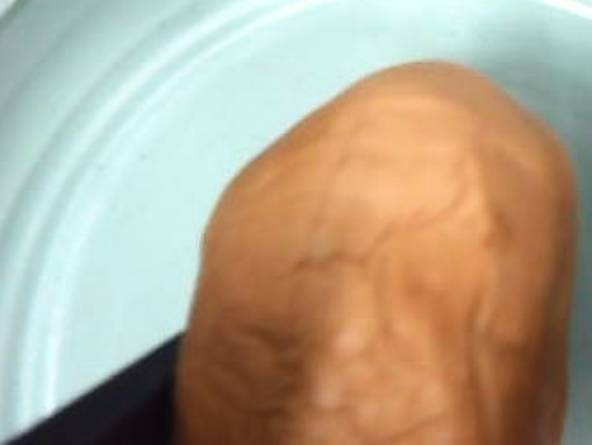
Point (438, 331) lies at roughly 9.3 centimetres from the camera.
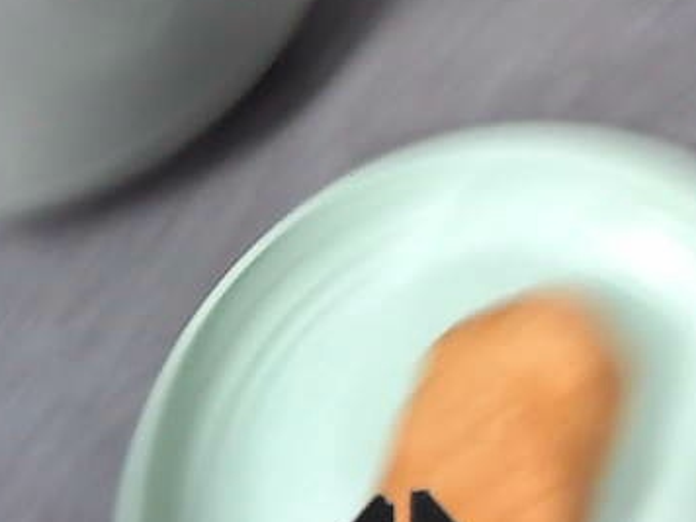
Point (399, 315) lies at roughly 27.1 centimetres from the camera.
